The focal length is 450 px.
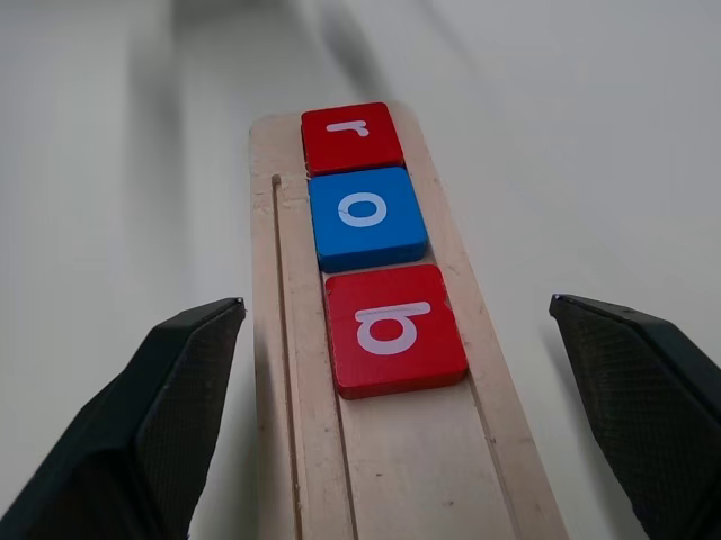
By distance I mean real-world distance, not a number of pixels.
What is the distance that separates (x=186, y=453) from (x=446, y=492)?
0.186ft

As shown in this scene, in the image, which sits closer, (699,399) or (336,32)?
(699,399)

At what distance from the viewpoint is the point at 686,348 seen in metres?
0.069

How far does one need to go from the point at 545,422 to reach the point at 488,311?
0.032m

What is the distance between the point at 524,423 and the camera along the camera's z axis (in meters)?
0.100

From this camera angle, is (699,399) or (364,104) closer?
(699,399)

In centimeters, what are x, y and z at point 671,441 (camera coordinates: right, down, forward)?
(4.7, 2.5, 6.5)

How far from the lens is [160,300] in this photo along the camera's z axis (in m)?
0.129

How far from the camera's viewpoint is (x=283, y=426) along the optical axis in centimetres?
10.1

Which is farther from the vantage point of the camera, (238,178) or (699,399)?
(238,178)

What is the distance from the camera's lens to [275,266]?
126mm

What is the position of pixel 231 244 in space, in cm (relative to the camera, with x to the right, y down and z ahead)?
(-3.9, -0.8, 13.9)

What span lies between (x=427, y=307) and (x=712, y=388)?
0.060 m

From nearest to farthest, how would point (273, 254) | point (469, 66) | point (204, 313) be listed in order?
point (204, 313) → point (273, 254) → point (469, 66)

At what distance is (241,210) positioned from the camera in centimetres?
14.6

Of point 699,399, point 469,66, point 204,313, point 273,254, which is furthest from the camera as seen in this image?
point 469,66

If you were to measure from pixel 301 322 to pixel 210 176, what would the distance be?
0.230 ft

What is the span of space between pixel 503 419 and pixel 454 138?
10.1cm

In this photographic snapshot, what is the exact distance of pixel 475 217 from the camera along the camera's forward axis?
5.60 inches

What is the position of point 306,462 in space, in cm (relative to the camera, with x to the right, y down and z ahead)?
(-1.1, 4.3, 9.8)

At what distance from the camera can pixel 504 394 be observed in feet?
0.343

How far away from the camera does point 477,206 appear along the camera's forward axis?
145mm

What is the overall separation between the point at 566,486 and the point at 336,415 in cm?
5.5
